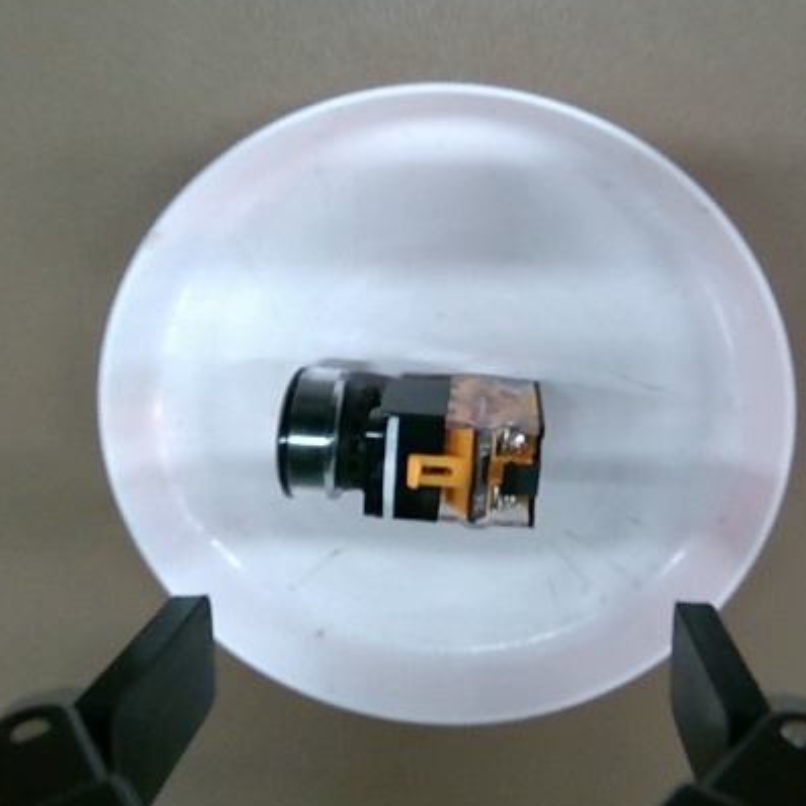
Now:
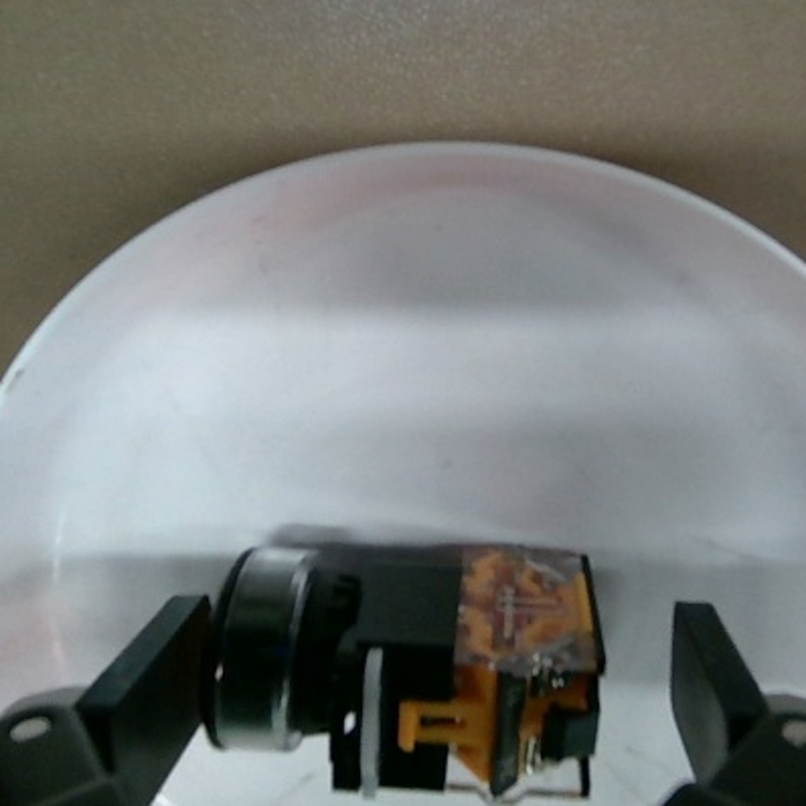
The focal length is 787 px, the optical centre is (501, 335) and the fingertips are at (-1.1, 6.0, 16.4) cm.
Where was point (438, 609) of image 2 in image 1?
[435, 402]
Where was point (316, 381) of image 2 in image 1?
[351, 254]
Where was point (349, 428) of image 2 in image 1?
[373, 288]
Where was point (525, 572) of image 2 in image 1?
[495, 389]
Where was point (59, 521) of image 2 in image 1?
[169, 352]
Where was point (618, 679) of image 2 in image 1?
[561, 476]
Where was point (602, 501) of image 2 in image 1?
[550, 343]
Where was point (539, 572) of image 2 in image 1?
[504, 390]
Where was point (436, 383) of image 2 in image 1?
[434, 257]
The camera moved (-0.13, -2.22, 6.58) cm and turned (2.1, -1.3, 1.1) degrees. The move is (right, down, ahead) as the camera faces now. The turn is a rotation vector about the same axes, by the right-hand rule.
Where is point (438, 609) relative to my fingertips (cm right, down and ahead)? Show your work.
Same point in image 1: (435, 402)
Lens distortion: small
Without the rotation = (435, 402) rotated by (-2.1, 1.3, -1.1) degrees = (454, 432)
Disparity in y = 432 - 609 = -177 px
Pixels from centre = 432 - 335 = 97 px
Depth = (focal length * move down - pixels from centre * move ahead) / disparity = (787 * (-2.22) - 97 * 6.58) / (-177) = (-1747.14 - 638.26) / (-177) = -2385.4 / (-177) = 13.5 cm
Right of the camera = (x - centre x) * depth / focal length = (438 - 501) * 13.5 / 787 = -1.1 cm
Down from the camera = (y - centre y) * depth / focal length = (609 - 335) * 13.5 / 787 = 4.7 cm
Offset = (right, down, depth) - fingertips = (-1.1, 4.7, 13.5) - (-1.1, 6.0, 16.4) = (0.0, -1.3, -2.9) cm
Would closing now pinch that exact spot? maybe
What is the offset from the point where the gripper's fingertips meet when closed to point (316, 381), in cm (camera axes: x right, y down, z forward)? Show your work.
Same point in image 1: (351, 254)
Lens distortion: small
Without the rotation = (351, 254) rotated by (-2.1, 1.3, -1.1) degrees = (369, 286)
Disparity in y = 286 - 381 = -95 px
Pixels from centre = 286 - 335 = -49 px
Depth = (focal length * move down - pixels from centre * move ahead) / disparity = (787 * (-2.22) - (-49) * 6.58) / (-95) = (-1747.14 - (-322.42)) / (-95) = -1424.72 / (-95) = 15.0 cm
Right of the camera = (x - centre x) * depth / focal length = (316 - 501) * 15.0 / 787 = -3.5 cm
Down from the camera = (y - centre y) * depth / focal length = (381 - 335) * 15.0 / 787 = 0.9 cm
Offset = (right, down, depth) - fingertips = (-3.5, 0.9, 15.0) - (-1.1, 6.0, 16.4) = (-2.4, -5.1, -1.4) cm
Would closing now pinch that exact spot? no
